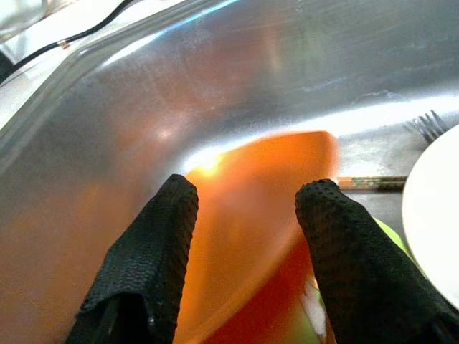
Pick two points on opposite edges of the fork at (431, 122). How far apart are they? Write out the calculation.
Real size ≈ 2.2 cm
Edges: (420, 133), (439, 116)
Size in pixels = sqrt((439 - 420)^2 + (133 - 116)^2) = 25 px
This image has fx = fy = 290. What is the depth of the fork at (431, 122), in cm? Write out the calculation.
Depth = focal length * real size / size in pixels = 290 * 2.2 / 25 = 25.5 cm
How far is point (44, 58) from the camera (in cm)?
36.8
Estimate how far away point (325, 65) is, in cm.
28.0
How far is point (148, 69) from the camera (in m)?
0.29
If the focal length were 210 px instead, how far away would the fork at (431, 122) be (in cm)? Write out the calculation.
Depth = focal length * real size / size in pixels = 210 * 2.2 / 25 = 18.5 cm
